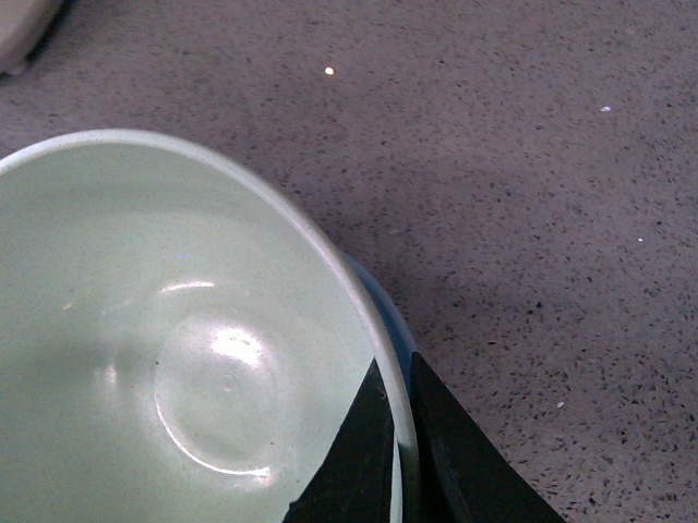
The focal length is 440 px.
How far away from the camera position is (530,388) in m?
0.177

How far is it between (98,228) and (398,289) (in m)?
0.119

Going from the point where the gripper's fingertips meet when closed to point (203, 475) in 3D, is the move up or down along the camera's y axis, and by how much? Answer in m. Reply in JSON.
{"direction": "down", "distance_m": 0.044}

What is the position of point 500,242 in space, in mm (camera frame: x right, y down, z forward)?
(68, -11, 197)

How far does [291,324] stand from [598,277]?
0.459 ft

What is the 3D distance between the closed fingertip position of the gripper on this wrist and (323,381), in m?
0.032

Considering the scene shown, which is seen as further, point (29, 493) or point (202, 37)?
point (202, 37)

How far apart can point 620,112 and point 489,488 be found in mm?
218

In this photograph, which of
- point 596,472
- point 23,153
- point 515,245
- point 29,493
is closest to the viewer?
point 23,153

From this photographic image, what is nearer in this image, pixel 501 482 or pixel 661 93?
pixel 501 482

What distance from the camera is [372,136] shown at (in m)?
0.219

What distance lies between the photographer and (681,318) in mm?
181

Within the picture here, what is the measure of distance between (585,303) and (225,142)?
0.188 metres

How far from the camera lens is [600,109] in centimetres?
21.4

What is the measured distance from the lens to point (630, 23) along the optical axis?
22.9 centimetres

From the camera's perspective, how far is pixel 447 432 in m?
0.072

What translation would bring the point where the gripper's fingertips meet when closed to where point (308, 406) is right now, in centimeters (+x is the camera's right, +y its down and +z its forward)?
(-2.0, 2.0, 2.9)

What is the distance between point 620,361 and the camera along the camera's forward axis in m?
0.177

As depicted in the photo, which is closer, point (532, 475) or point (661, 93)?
point (532, 475)

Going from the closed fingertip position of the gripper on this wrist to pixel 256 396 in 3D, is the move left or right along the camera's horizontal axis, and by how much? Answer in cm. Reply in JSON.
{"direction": "left", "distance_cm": 3.7}

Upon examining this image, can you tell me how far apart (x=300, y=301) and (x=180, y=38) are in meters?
0.206

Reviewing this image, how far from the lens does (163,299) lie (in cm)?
13.8

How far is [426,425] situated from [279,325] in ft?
0.220

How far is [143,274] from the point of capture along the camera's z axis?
5.27 inches

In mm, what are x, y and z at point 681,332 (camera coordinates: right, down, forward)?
(138, 28, 179)

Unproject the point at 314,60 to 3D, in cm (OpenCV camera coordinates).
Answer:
(-1.9, -11.3, 23.7)

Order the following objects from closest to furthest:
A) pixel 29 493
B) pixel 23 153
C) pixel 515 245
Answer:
pixel 23 153
pixel 29 493
pixel 515 245
